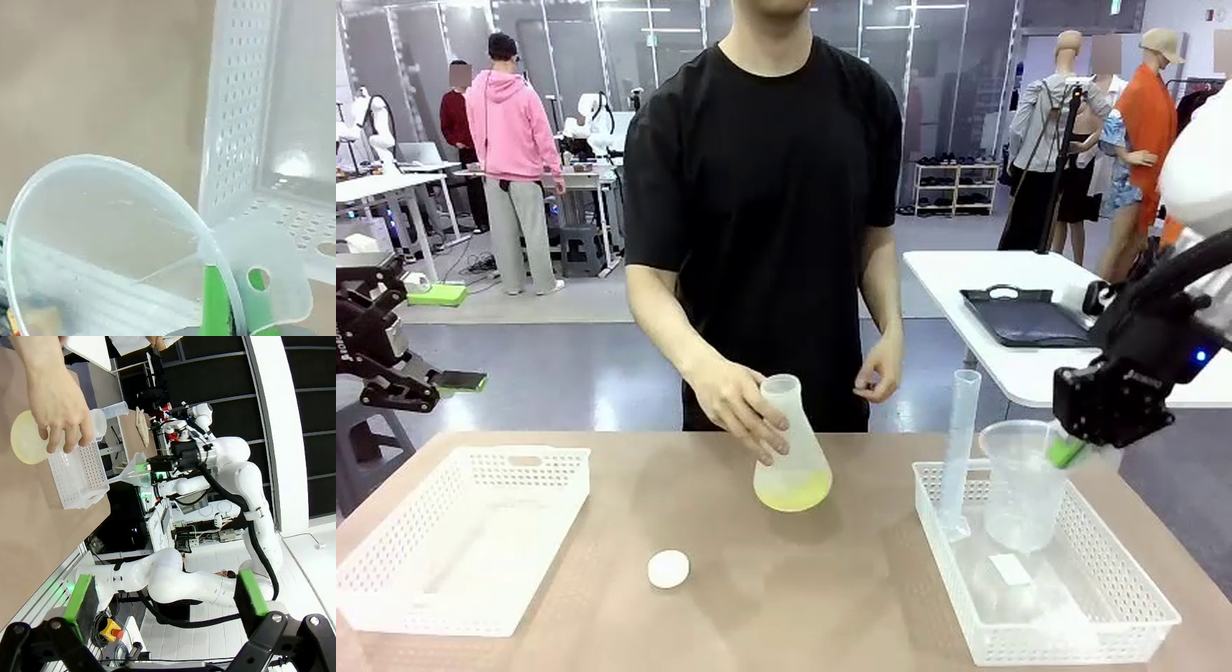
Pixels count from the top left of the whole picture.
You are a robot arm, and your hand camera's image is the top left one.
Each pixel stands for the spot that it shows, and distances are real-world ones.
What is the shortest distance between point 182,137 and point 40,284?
23.5 centimetres

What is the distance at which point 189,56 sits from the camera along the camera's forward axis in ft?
1.257

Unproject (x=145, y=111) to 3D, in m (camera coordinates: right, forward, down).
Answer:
(-0.020, 0.417, -0.048)

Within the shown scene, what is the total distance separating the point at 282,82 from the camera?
1.149ft

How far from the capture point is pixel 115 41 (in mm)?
414

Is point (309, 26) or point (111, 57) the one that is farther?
point (111, 57)

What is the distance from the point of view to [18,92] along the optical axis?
1.604ft

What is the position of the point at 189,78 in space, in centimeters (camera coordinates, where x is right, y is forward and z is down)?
(1.7, 38.9, -7.2)

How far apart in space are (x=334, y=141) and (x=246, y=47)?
0.096 meters

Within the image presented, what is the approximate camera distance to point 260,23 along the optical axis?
32.5cm

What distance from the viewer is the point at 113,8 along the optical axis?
406 mm

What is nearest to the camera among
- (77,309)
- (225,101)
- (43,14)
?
(77,309)

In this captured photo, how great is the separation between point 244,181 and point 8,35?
0.290 meters

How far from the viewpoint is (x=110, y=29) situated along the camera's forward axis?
41.3cm

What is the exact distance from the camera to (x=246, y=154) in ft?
1.171

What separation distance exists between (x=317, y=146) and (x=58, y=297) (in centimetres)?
23.2

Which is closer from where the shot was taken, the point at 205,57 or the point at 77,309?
the point at 77,309

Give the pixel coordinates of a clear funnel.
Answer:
[101, 264]
